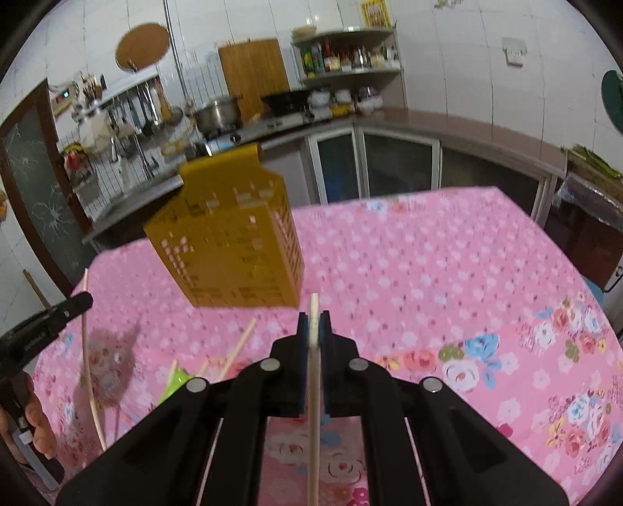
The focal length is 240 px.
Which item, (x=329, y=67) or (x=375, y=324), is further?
(x=329, y=67)

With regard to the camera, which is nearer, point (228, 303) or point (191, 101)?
point (228, 303)

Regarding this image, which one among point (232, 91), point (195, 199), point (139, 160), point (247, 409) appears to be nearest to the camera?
point (247, 409)

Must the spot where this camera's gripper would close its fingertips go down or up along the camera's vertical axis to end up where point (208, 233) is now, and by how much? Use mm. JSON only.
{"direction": "up", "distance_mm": 58}

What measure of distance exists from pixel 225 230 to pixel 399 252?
22.1 centimetres

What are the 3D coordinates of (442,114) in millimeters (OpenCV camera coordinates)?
(829, -899, 1162)

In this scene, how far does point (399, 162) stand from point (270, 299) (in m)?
1.128

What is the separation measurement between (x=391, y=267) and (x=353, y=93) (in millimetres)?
1809

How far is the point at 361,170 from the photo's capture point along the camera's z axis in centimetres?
137.4

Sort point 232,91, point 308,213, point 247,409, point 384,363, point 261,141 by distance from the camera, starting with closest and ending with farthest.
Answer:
point 247,409
point 384,363
point 308,213
point 261,141
point 232,91

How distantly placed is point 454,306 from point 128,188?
1644mm

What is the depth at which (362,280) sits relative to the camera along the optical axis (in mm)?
282

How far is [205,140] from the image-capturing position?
1.038 meters

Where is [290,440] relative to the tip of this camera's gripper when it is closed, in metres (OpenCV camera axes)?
(-0.020, 0.118, 0.027)

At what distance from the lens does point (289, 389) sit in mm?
67

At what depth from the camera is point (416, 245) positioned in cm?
31.3

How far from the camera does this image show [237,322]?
0.871 feet

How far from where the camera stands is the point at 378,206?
1.328 feet

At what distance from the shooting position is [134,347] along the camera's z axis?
247 millimetres

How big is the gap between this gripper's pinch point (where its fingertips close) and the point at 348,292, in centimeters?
14.8

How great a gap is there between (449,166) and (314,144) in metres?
0.683

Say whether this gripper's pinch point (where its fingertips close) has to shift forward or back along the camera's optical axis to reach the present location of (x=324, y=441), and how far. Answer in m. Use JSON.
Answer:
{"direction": "forward", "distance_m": 0.023}

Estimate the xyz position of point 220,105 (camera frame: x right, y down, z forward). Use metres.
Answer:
(-0.458, -0.748, 0.957)

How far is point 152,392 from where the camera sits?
196mm

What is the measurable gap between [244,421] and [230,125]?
1299mm

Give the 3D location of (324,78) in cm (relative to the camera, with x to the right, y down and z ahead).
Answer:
(9.4, -132.9, 143.4)

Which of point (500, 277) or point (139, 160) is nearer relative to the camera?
point (500, 277)
